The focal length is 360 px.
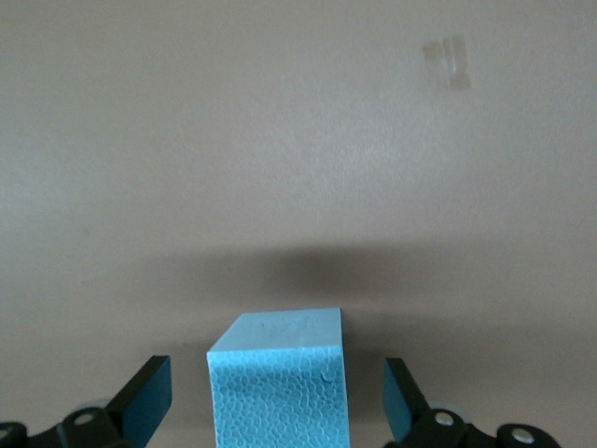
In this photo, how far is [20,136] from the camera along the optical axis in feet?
0.713

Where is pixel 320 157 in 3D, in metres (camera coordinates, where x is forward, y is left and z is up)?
(0.202, -0.011, 0.040)

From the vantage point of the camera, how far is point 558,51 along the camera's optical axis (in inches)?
7.35

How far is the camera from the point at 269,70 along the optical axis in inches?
7.90

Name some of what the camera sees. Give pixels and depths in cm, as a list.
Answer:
- blue block (280, 388): 14.8 cm

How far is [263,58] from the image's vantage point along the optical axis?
7.88 inches

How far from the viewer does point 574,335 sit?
19.9 cm

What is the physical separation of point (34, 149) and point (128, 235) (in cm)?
7.8

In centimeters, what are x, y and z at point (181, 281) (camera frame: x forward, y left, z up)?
(21.6, 7.2, -3.2)

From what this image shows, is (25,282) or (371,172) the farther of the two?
(25,282)

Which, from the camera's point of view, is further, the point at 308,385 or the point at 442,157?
the point at 442,157

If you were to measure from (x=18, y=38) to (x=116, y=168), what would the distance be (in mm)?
95

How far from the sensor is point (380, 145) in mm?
199

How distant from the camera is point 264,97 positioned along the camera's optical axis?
202mm

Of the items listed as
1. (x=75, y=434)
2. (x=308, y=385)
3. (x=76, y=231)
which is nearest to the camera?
(x=75, y=434)

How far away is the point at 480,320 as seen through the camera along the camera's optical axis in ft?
0.665

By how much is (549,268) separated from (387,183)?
100 mm

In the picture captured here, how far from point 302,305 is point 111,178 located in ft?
0.448
